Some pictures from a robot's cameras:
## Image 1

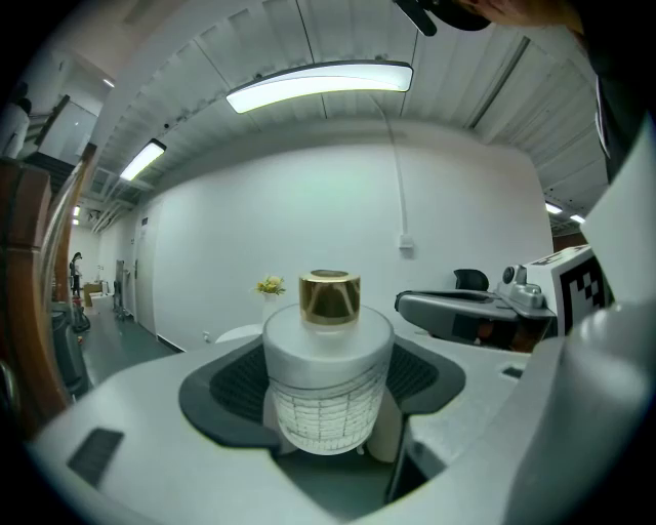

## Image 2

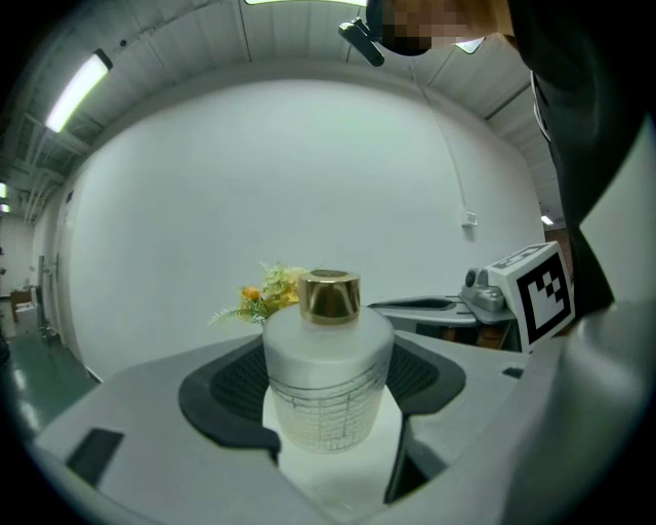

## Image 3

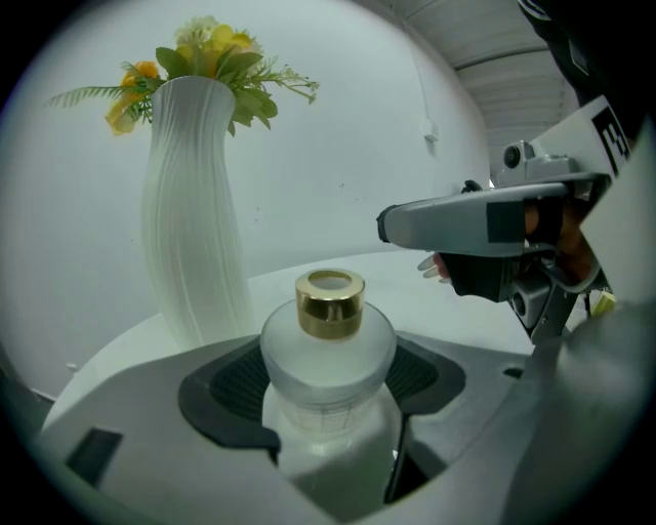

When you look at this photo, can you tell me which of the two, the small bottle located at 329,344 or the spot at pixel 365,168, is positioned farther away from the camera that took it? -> The spot at pixel 365,168
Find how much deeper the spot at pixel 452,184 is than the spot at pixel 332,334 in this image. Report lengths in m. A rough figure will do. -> 0.66 m
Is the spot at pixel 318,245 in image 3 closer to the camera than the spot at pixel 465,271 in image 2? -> Yes
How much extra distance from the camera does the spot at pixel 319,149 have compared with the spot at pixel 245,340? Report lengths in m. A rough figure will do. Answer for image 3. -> 0.30 m
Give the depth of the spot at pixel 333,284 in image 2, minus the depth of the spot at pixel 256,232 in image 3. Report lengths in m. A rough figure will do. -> -0.30 m
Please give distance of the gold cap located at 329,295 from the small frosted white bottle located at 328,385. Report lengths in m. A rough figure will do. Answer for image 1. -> 0.04 m
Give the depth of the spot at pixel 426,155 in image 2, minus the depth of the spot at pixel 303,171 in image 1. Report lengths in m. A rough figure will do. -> -0.56 m
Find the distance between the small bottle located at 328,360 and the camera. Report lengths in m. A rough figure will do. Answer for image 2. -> 0.06 m
